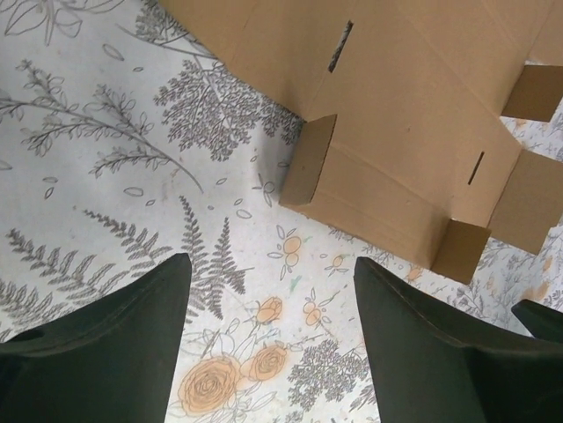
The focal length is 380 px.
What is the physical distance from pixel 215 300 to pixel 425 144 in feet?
0.597

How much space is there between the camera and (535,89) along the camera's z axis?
0.984ft

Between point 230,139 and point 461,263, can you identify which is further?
point 461,263

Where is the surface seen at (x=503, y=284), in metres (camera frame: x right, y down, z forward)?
(0.241, 0.079, 0.408)

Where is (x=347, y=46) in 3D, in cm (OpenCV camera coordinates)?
(3.8, -9.4, 21.5)

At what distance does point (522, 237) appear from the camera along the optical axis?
1.125 ft

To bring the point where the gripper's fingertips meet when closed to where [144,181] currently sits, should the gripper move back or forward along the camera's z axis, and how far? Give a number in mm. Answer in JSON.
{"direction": "forward", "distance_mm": 26}

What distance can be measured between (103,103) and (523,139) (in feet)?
1.175

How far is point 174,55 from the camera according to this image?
16.8 centimetres

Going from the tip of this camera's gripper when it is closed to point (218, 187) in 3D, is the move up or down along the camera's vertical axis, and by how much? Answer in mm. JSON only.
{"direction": "up", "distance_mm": 33}

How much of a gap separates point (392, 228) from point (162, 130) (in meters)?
0.177

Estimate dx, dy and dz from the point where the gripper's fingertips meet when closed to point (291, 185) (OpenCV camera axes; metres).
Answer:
(0.008, -0.034, 0.053)

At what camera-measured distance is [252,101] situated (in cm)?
19.4

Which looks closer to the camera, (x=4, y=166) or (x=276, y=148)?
(x=4, y=166)

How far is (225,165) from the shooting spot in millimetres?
195

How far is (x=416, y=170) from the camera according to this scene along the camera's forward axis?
0.275 metres

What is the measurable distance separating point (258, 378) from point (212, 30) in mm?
207

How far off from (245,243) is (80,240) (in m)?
0.084

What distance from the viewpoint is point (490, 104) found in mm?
303

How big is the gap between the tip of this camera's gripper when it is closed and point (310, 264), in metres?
0.100

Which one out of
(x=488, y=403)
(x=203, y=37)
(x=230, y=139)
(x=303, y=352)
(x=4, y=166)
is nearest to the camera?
(x=488, y=403)

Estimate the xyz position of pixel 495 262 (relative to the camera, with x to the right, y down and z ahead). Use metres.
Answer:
(0.218, 0.052, 0.384)

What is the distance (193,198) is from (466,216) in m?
0.248

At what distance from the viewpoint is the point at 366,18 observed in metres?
0.217

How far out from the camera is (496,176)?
33.7 cm

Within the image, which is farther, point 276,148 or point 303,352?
point 303,352

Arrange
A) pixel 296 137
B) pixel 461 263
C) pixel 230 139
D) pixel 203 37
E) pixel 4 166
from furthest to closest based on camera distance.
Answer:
pixel 461 263 > pixel 296 137 > pixel 230 139 > pixel 203 37 > pixel 4 166
